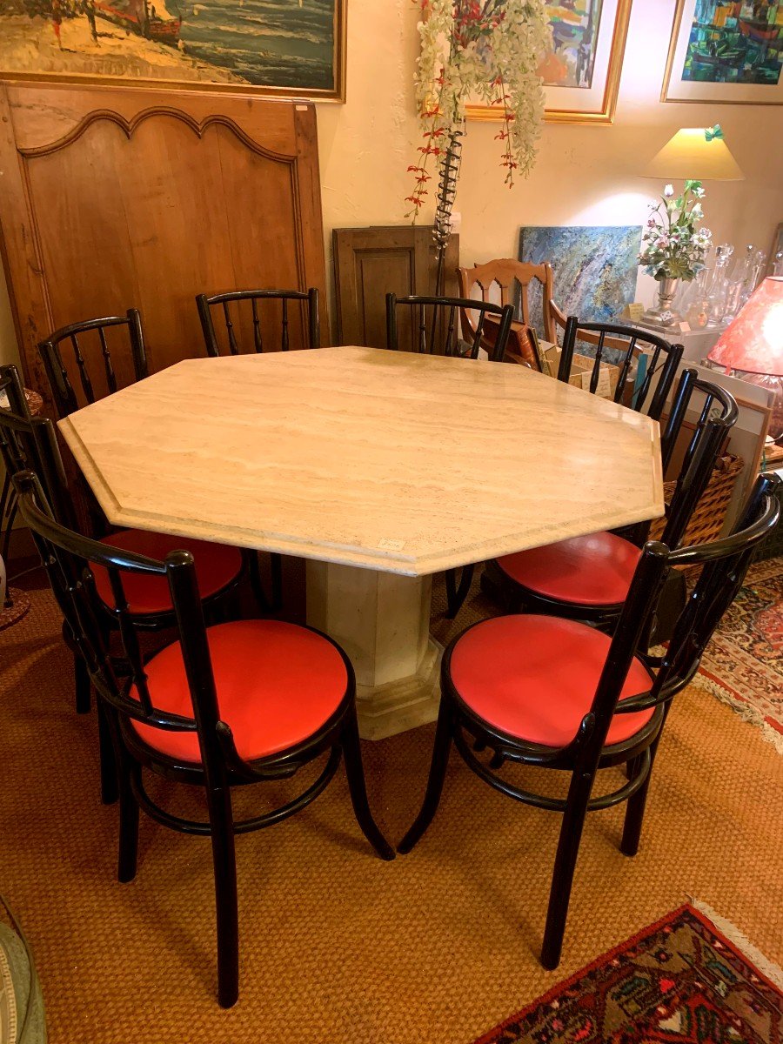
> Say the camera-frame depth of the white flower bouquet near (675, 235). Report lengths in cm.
The depth is 325.3 cm.
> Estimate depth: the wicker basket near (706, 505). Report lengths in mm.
Looks like 2510 mm.
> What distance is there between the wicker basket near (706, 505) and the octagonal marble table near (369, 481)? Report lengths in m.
It comes to 1.213 m.
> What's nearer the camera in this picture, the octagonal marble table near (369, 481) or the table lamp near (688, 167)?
The octagonal marble table is nearer the lens.
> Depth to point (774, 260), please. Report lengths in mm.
Around 3790 mm.
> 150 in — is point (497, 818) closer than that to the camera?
yes
